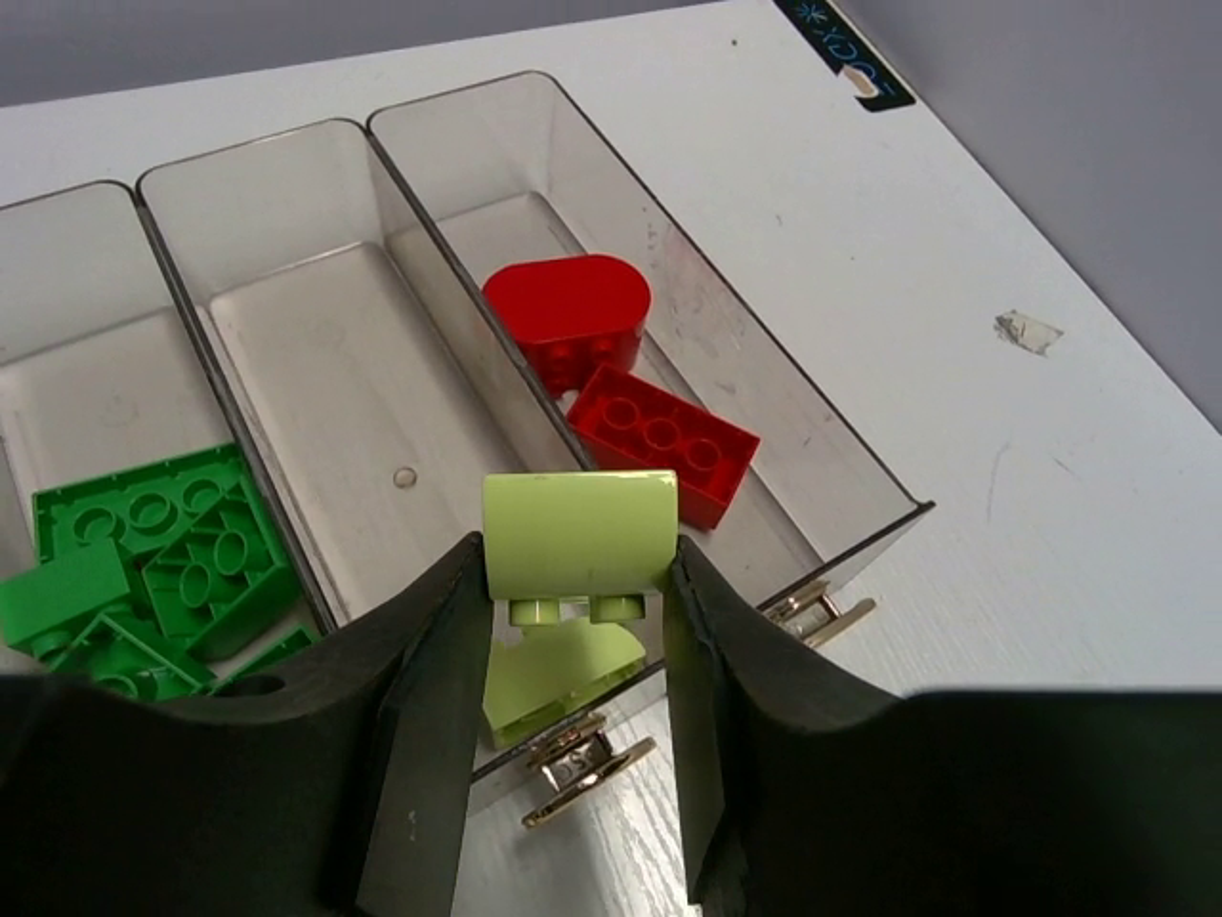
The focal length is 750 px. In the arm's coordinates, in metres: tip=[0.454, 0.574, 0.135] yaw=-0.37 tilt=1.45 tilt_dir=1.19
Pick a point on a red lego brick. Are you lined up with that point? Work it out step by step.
Red lego brick: at (634, 425)
Going straight down, the gripper lands at: (580, 552)
Gap right in the image ≈ 0.023 m
Gap up in the image ≈ 0.087 m
Image right, in the arm's axes = (cos(yaw), sin(yaw)) = (cos(-0.37), sin(-0.37)) = (0.932, -0.362)
Image up, in the arm's axes = (-sin(yaw), cos(yaw)) = (0.362, 0.932)
Move = gap right × image right + gap up × image up = 0.023 × (0.932, -0.362) + 0.087 × (0.362, 0.932) = (0.053, 0.073) m
Target = tip + move = (0.454, 0.574) + (0.053, 0.073) = (0.507, 0.647) m
Distance to move = √(0.053² + 0.073²) = 0.090 m
Lined up (within 0.02 m)? 0.090 ≥ 0.02, so no
